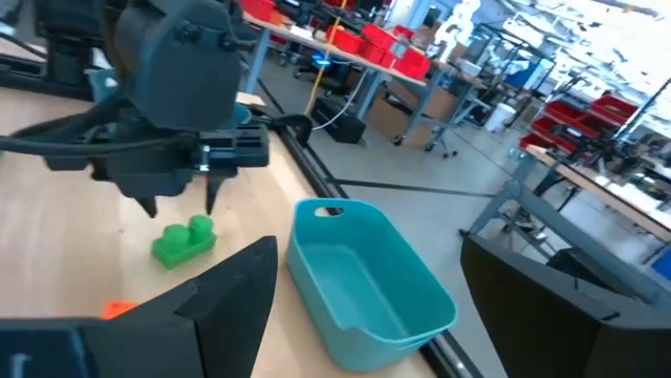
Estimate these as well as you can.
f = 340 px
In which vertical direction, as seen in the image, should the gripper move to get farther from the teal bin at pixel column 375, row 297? Up.
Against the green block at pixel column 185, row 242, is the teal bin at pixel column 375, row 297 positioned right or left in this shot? Right.
